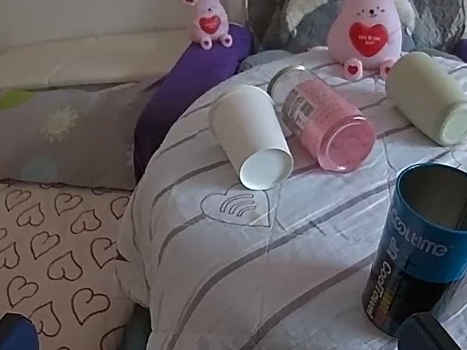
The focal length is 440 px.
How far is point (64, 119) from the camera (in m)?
1.212
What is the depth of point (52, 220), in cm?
109.7
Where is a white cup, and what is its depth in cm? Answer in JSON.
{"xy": [242, 116], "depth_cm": 42.3}
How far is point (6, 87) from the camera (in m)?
1.447
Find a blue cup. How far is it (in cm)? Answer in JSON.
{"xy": [419, 286], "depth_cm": 24.5}
